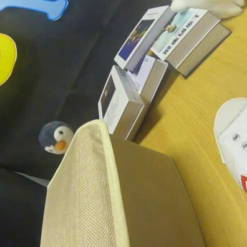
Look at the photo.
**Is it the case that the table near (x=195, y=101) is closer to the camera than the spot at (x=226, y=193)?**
nope

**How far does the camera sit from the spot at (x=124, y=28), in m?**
Somewhere near 0.73 meters.

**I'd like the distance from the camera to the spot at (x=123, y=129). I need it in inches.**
Somewhere near 18 inches.

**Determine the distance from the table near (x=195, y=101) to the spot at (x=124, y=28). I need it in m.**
About 0.54 meters, straight-line.

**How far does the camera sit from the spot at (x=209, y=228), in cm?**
Roughly 22 centimeters from the viewpoint.

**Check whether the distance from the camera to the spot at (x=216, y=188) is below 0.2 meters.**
nope

